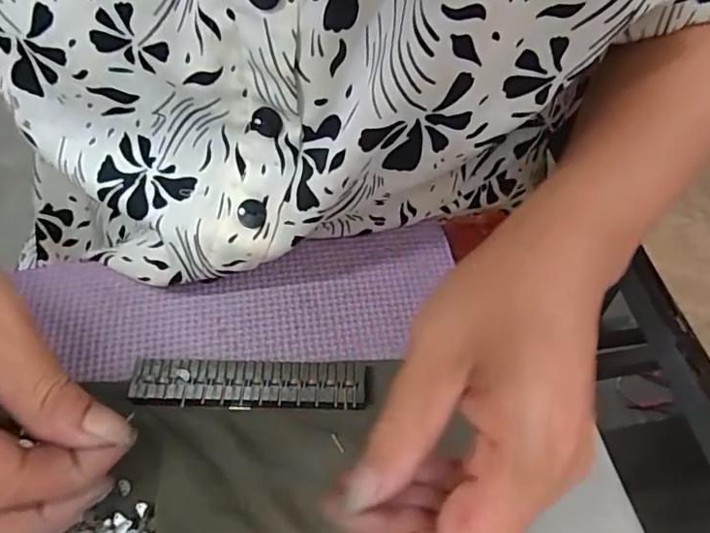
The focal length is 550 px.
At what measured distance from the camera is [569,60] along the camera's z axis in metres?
0.18

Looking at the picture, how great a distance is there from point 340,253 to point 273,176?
0.07 meters

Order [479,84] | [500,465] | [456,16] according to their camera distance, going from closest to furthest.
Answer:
[500,465] < [456,16] < [479,84]

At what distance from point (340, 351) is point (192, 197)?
9.6cm

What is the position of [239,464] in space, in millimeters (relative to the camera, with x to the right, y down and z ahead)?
(-46, 79, 220)

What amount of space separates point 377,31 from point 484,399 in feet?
0.41

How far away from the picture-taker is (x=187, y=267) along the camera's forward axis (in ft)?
0.79

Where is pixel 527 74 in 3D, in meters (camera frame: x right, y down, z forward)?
(0.061, -0.068, 0.193)

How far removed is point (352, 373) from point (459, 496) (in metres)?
0.10

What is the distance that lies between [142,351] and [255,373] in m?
0.06

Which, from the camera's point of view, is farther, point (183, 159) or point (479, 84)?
point (183, 159)

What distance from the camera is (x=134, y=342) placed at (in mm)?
256

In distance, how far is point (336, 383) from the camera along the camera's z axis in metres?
0.24

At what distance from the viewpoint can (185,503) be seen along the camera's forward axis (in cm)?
21.2

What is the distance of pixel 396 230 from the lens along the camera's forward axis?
0.29 m

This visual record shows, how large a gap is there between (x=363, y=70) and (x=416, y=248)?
11.8 cm

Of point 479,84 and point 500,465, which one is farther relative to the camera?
point 479,84

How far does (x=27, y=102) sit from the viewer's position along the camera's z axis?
0.780 feet

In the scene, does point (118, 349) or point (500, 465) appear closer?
point (500, 465)

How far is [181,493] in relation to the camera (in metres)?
0.21

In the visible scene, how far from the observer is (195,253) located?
236mm

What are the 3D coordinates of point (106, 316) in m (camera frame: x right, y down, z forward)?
(-0.118, 0.024, 0.262)

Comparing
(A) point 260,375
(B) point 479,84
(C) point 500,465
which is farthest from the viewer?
(A) point 260,375
